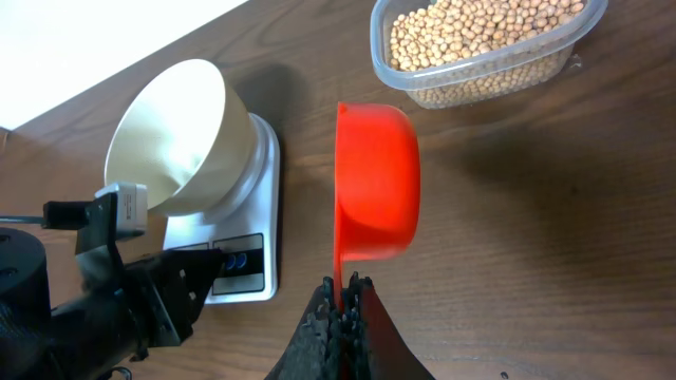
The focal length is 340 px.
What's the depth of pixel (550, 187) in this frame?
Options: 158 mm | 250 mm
250 mm

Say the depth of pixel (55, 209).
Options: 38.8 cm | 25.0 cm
25.0 cm

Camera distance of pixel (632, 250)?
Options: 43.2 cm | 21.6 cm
21.6 cm

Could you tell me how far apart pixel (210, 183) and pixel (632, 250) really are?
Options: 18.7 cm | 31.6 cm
31.6 cm

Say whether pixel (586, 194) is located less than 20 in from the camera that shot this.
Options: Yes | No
Yes

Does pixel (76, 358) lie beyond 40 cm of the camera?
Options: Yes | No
No

